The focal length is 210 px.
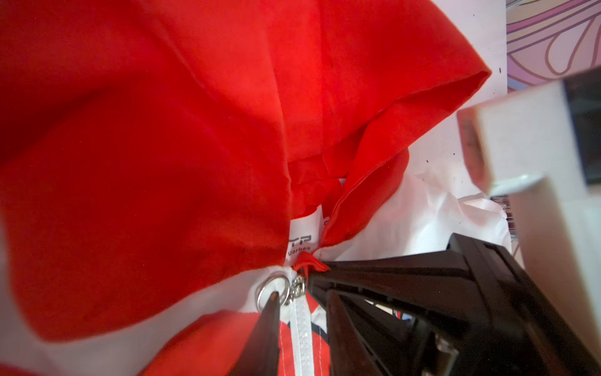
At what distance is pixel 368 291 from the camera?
0.114 meters

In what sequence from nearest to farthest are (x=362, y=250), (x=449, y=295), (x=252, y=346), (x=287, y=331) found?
(x=252, y=346), (x=449, y=295), (x=287, y=331), (x=362, y=250)

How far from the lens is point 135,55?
2.63 inches

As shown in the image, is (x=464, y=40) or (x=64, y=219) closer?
(x=64, y=219)

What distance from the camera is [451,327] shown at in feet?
0.290

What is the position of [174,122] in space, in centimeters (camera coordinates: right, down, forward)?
(-4.7, -2.2, 7.8)

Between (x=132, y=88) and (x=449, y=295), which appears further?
(x=449, y=295)

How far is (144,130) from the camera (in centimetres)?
7.4

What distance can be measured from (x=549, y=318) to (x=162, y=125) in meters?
0.164

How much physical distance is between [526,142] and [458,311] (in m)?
0.065

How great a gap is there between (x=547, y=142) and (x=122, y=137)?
14.5cm

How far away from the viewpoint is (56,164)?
0.064m

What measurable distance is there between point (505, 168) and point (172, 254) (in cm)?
13.3

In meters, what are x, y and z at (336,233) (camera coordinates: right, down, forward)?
(0.025, 0.031, 0.143)

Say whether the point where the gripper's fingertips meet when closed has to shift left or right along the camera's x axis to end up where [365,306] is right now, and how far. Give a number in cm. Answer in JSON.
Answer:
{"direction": "right", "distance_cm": 3.9}

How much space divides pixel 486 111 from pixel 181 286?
0.137 m

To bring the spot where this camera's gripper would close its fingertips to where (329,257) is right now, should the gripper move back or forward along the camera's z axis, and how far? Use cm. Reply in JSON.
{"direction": "forward", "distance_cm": 4.6}

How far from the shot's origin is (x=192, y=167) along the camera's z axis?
87 millimetres

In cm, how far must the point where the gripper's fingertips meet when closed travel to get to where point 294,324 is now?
4.8

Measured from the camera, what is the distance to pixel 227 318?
0.102 m

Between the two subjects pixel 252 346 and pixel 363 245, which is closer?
pixel 252 346

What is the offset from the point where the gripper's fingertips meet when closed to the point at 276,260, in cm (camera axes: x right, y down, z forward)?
(-1.4, -1.0, 2.5)

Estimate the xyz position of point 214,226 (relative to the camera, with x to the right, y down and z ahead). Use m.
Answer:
(-0.039, 0.018, 0.095)

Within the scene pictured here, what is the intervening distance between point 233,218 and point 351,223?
0.267 feet

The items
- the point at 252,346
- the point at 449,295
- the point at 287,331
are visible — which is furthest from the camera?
the point at 287,331

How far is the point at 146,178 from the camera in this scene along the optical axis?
0.078 meters

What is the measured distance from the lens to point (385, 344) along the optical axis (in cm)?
11.8
